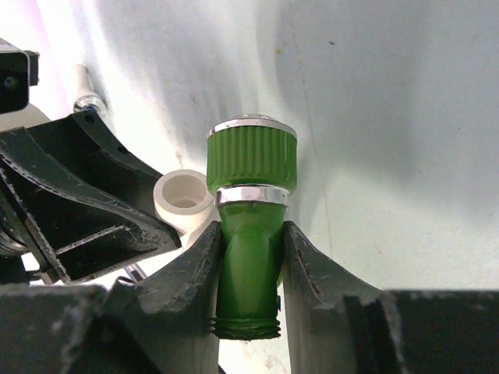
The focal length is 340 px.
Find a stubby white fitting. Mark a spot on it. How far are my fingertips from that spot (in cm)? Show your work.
Where the fingertips would meet: at (252, 227), depth ≈ 14.9 cm
Stubby white fitting: at (184, 200), depth ≈ 19.3 cm
Forward = object depth - fingertip depth = 19.3 - 14.9 = 4.4 cm
Right of the fingertips ≈ -4.0 cm
Down from the fingertips ≈ -1.0 cm
Distance = sqrt(forward^2 + right^2 + down^2) = sqrt(4.4^2 + (-4.0)^2 + (-1.0)^2) = 6.0 cm
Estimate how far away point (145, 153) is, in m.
0.367
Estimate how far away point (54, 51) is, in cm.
59.9
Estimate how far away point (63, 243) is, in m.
0.202
